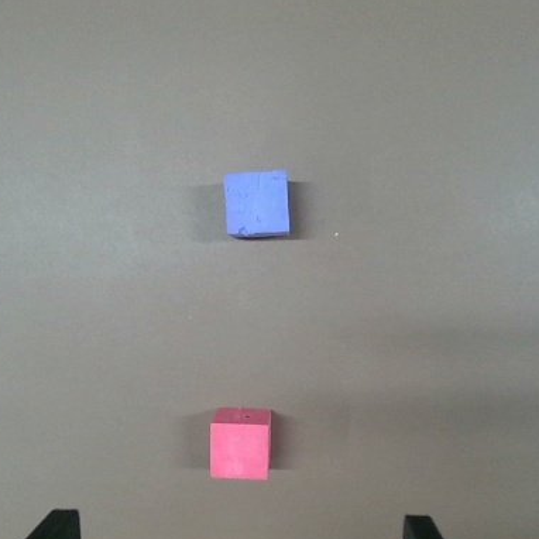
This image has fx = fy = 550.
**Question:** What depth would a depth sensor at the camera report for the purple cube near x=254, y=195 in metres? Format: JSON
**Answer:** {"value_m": 0.530}

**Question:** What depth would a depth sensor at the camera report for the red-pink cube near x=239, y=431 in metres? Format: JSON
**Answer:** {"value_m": 0.561}

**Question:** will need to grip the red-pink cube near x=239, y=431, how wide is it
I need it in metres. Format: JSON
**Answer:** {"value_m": 0.063}

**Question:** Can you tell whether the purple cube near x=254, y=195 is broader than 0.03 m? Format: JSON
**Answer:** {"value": true}

